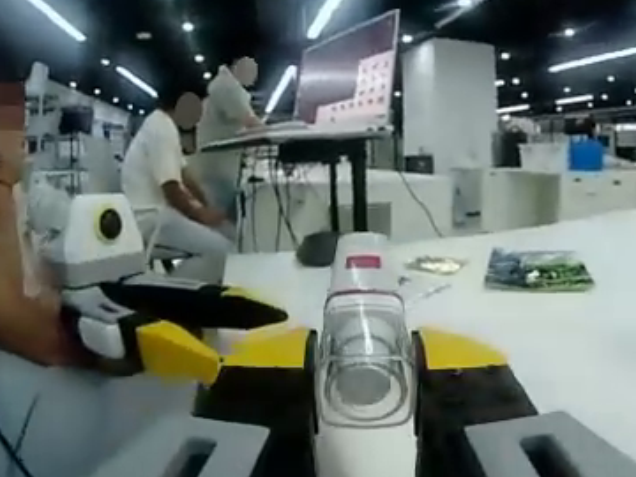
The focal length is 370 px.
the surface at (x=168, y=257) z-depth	5 ft
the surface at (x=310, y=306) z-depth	1 ft
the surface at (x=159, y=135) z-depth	5 ft
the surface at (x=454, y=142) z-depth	15 ft
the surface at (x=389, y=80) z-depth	2 ft
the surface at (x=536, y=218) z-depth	10 ft
